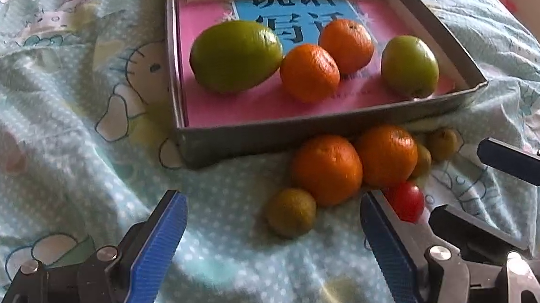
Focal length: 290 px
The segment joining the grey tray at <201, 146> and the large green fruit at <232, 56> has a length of 5.2 cm.
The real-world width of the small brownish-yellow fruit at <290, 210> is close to 2.6 cm.
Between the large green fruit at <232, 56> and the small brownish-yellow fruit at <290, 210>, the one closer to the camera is the small brownish-yellow fruit.
